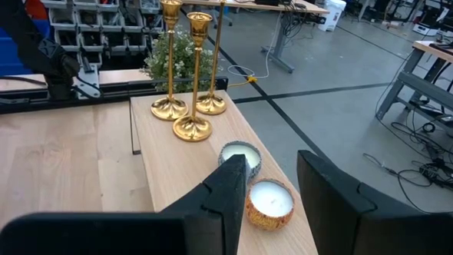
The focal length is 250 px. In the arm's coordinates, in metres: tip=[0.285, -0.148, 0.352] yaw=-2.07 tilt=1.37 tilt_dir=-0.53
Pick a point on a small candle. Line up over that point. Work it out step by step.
Small candle: pixel (272, 200)
Going straight down, the gripper lands: below the picture
Error right in the picture ≈ 0.050 m
Error up in the picture ≈ 0.123 m
Picture right, in the arm's axes = (cos(yaw), sin(yaw)) = (cos(-2.07), sin(-2.07)) = (-0.479, -0.878)
Picture up, in the arm's axes = (-sin(yaw), cos(yaw)) = (0.878, -0.479)
Move = error right × picture right + error up × picture up = 0.050 × (-0.479, -0.878) + 0.123 × (0.878, -0.479) = (0.084, -0.103) m
New position = tip + move = (0.285, -0.148) + (0.084, -0.103) = (0.369, -0.251) m
Distance to move = √(0.084² + (-0.103)²) = 0.133 m
Lined up already (within 0.02 m)? 0.133 ≥ 0.02, so no
